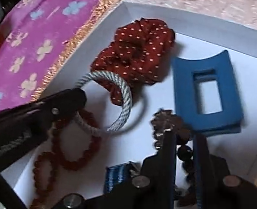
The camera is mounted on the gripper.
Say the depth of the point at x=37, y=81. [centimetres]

It's 31 centimetres away.

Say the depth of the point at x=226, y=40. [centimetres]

It's 19 centimetres away.

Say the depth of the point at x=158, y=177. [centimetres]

It's 8 centimetres away.

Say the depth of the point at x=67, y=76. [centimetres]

It's 25 centimetres away.

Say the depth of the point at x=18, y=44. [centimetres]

It's 41 centimetres away.

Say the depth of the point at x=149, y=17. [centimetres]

It's 24 centimetres away.

